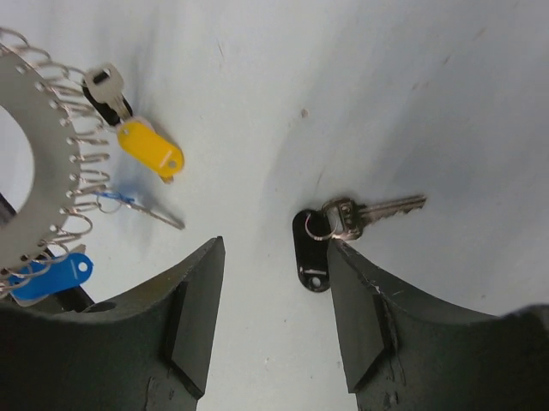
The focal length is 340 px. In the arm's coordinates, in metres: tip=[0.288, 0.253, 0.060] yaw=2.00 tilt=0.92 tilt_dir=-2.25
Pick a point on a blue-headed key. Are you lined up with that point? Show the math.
Blue-headed key: pixel (53, 276)
Spot straight below the gripper: (313, 231)
Offset right in the image ~ -0.159 m
Offset up in the image ~ -0.034 m
Image right, in the arm's axes = (cos(yaw), sin(yaw)) = (cos(2.00), sin(2.00)) = (-0.416, 0.909)
Image up, in the arm's axes = (-sin(yaw), cos(yaw)) = (-0.909, -0.416)
Move = offset right * image right + offset up * image up = -0.159 * (-0.416, 0.909) + (-0.034) * (-0.909, -0.416) = (0.097, -0.130) m
Goal = tip + move = (0.288, 0.253) + (0.097, -0.130) = (0.385, 0.123) m
Distance to move = sqrt(0.097**2 + (-0.130)**2) = 0.162 m
Lined up (within 0.02 m)? 0.162 >= 0.02, so no
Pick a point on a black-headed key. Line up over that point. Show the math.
Black-headed key: pixel (311, 252)
Spot straight below the gripper: (313, 231)
Offset right in the image ~ -0.002 m
Offset up in the image ~ -0.012 m
Image right, in the arm's axes = (cos(yaw), sin(yaw)) = (cos(2.00), sin(2.00)) = (-0.416, 0.909)
Image up, in the arm's axes = (-sin(yaw), cos(yaw)) = (-0.909, -0.416)
Move = offset right * image right + offset up * image up = -0.002 * (-0.416, 0.909) + (-0.012) * (-0.909, -0.416) = (0.012, 0.003) m
Goal = tip + move = (0.288, 0.253) + (0.012, 0.003) = (0.300, 0.256) m
Distance to move = sqrt(0.012**2 + 0.003**2) = 0.012 m
Lined up to begin with (within 0.02 m)? 0.012 < 0.02, so yes
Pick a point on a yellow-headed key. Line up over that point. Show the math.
Yellow-headed key: pixel (150, 151)
Spot straight below the gripper: (313, 231)
Offset right in the image ~ -0.115 m
Offset up in the image ~ 0.048 m
Image right, in the arm's axes = (cos(yaw), sin(yaw)) = (cos(2.00), sin(2.00)) = (-0.416, 0.909)
Image up, in the arm's axes = (-sin(yaw), cos(yaw)) = (-0.909, -0.416)
Move = offset right * image right + offset up * image up = -0.115 * (-0.416, 0.909) + 0.048 * (-0.909, -0.416) = (0.004, -0.125) m
Goal = tip + move = (0.288, 0.253) + (0.004, -0.125) = (0.292, 0.128) m
Distance to move = sqrt(0.004**2 + (-0.125)**2) = 0.125 m
Lined up to begin with (within 0.02 m)? 0.125 >= 0.02, so no
